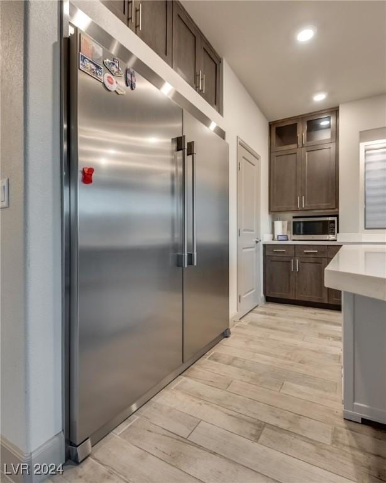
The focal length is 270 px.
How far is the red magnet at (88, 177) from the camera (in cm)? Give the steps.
Opposite edges: (88, 167), (88, 184)
Real size ≈ 7.7 cm
Size in pixels = 184 − 167 = 17 px
Distance = focal length × real size / size in pixels = 270 × 7.7 / 17 = 122.3 cm
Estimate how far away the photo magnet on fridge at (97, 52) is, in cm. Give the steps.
Opposite edges: (97, 44), (97, 63)
Real size ≈ 8.8 cm
Size in pixels = 63 − 44 = 19 px
Distance = focal length × real size / size in pixels = 270 × 8.8 / 19 = 125.1 cm
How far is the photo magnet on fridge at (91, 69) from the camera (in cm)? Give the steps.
Opposite edges: (79, 53), (103, 82)
Real size ≈ 16.6 cm
Size in pixels = √((103 − 79)² + (82 − 53)²) = 38 px
Distance = focal length × real size / size in pixels = 270 × 16.6 / 38 = 117.9 cm
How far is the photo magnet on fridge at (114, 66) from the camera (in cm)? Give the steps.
Opposite edges: (113, 57), (120, 77)
Real size ≈ 10.2 cm
Size in pixels = √((120 − 113)² + (77 − 57)²) = 21 px
Distance = focal length × real size / size in pixels = 270 × 10.2 / 21 = 131.1 cm
